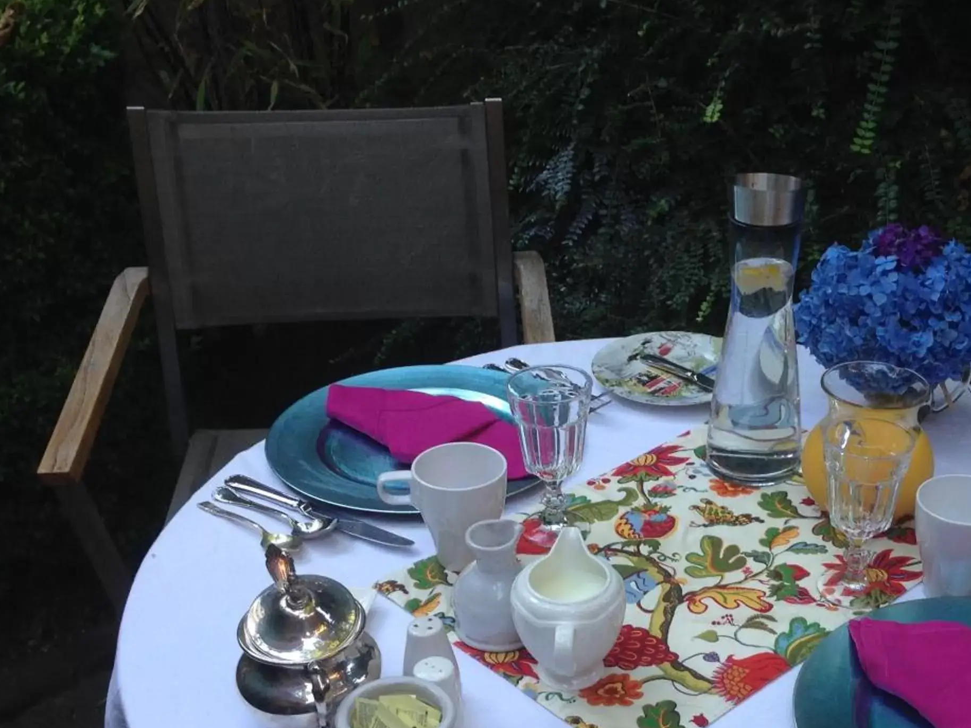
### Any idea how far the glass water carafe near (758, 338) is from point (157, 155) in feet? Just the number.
3.2

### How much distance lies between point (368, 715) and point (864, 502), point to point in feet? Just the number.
1.6

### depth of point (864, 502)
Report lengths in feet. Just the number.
4.4

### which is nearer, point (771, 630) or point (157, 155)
point (771, 630)

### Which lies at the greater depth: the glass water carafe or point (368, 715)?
glass water carafe

